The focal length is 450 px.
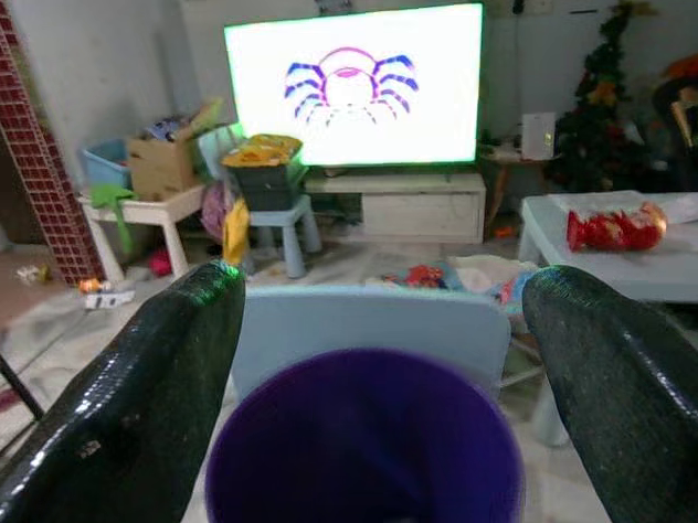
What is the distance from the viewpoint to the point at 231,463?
435 millimetres

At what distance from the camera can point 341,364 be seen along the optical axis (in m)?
0.53

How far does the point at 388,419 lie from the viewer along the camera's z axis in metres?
0.56

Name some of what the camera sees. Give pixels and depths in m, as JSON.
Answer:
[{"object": "bin", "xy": [359, 440], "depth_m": 0.576}]

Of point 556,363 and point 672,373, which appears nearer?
point 672,373

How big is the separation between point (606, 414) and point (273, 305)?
0.53 m

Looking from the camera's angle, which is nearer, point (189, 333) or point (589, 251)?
point (189, 333)

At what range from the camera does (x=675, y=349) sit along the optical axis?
0.213 ft

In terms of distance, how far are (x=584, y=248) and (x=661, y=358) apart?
1.06 metres

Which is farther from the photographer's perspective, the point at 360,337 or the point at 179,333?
the point at 360,337

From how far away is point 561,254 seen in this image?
1.00 meters

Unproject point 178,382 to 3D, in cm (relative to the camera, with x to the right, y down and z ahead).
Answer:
(-2.5, 1.8, 6.6)

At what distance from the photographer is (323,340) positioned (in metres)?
0.59

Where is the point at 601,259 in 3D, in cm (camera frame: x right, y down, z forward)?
(54.2, -0.5, 96.1)

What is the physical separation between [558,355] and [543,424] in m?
1.14

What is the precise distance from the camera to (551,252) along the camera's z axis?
1.03m

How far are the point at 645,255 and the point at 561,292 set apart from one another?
1.06 m

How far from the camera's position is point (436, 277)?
150.1 cm
